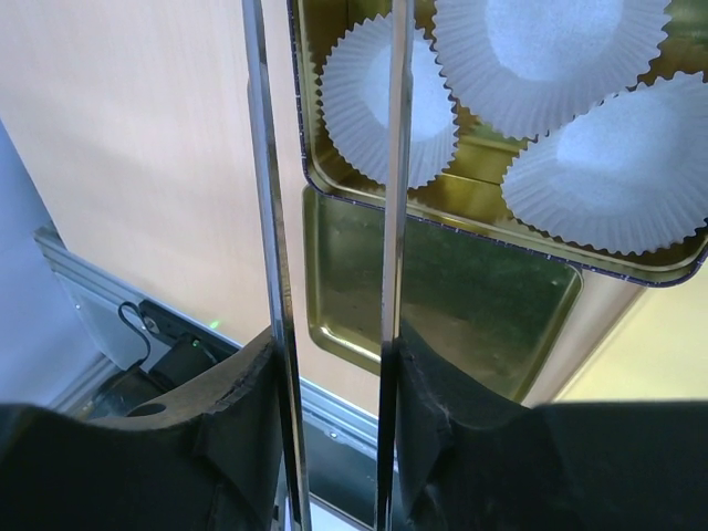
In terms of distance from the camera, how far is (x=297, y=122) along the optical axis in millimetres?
267

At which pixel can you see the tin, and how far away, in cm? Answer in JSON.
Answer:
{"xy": [311, 174], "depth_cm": 21.7}

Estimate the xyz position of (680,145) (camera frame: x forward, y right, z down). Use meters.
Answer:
(0.155, 0.116, -0.044)

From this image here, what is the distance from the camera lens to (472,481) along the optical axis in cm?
5.1

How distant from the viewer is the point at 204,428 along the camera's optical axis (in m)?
0.060

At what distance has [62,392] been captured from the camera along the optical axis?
0.734 metres

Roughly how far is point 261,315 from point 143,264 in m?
0.163

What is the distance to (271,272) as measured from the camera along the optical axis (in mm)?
105

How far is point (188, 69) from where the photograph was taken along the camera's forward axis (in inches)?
11.09

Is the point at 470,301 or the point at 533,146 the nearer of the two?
the point at 533,146

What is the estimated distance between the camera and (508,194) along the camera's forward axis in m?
0.196

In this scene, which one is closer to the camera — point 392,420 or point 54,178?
point 392,420

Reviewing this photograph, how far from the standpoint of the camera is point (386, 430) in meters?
0.119

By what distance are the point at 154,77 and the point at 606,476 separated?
1.136ft

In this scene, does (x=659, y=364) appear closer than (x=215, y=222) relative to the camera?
Yes

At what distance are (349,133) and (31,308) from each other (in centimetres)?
63.9

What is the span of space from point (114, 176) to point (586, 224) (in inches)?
15.52

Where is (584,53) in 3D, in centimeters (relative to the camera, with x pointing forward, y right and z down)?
(15.6, 8.2, -7.7)
